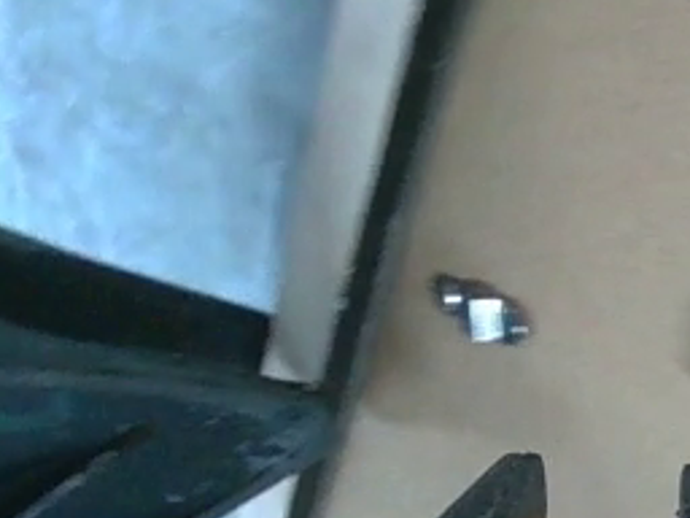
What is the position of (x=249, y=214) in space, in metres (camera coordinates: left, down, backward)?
(0.018, -0.009, -0.263)

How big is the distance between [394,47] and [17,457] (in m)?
0.089

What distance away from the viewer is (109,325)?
226mm

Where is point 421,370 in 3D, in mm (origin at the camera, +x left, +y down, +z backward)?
(-14, 20, -214)

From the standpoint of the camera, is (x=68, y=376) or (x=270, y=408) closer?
(x=68, y=376)

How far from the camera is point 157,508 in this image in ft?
0.703

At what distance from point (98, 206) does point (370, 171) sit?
154 mm

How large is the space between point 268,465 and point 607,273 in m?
0.083

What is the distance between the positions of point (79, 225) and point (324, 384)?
0.137 meters

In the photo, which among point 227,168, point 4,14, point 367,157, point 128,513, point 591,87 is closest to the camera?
point 591,87

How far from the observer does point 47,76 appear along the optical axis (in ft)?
1.052

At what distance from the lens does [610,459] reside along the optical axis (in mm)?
180

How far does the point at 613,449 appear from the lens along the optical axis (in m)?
0.178

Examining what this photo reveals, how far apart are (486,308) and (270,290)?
0.087 metres

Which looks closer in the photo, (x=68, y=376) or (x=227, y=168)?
(x=68, y=376)

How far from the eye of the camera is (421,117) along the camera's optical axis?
183mm

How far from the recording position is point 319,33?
0.717 feet

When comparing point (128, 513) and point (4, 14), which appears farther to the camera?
point (4, 14)

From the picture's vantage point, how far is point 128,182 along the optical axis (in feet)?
1.004

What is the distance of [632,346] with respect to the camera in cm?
16.7

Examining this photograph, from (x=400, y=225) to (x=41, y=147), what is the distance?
0.546 ft

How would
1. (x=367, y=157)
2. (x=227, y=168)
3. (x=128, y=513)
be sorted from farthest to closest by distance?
(x=227, y=168)
(x=128, y=513)
(x=367, y=157)

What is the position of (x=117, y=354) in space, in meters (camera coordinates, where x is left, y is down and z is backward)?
(0.034, 0.016, -0.201)
